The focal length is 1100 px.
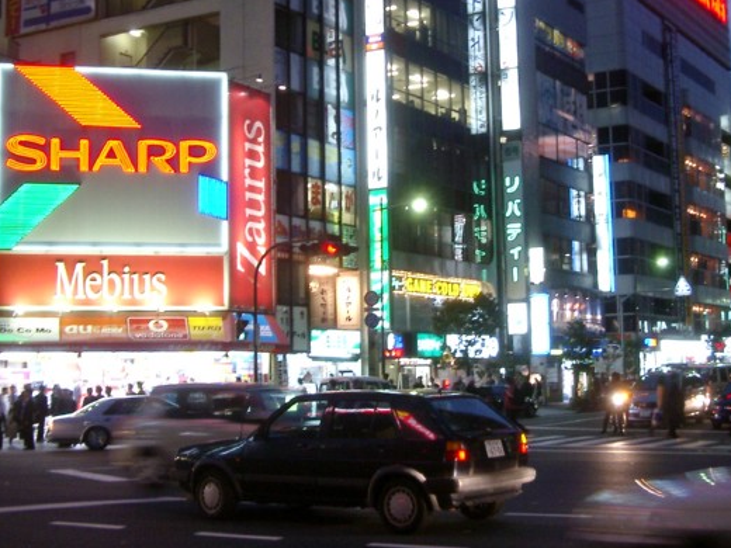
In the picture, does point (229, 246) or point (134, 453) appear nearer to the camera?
point (134, 453)

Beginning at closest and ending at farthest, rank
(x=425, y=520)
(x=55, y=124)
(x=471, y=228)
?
(x=425, y=520)
(x=55, y=124)
(x=471, y=228)

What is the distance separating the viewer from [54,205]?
139 ft

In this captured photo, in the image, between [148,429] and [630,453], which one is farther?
[630,453]

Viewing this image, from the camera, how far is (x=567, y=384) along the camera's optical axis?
218ft

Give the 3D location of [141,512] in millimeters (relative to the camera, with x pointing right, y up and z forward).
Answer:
(-3094, -3285, 15380)

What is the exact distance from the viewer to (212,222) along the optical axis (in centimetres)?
4345

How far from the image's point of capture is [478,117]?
60.5 metres

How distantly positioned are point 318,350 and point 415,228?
897cm

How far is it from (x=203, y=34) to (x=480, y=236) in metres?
19.5

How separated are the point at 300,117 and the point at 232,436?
108 feet

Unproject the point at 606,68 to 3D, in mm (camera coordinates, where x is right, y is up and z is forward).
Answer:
(17477, 14923, 79335)

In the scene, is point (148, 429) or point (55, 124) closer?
point (148, 429)

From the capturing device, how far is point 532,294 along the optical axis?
60.6 metres

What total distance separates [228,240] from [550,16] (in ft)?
109

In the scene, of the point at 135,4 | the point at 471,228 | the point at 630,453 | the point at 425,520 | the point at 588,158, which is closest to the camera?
the point at 425,520

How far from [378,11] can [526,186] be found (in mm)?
14820

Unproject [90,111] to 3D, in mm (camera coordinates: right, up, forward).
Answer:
(-10682, 6313, 42720)

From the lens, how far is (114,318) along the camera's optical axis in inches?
1648

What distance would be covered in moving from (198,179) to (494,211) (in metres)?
22.6

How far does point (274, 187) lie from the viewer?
47.5 metres

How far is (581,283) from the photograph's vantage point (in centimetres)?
6869

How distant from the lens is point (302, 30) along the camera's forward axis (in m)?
49.9
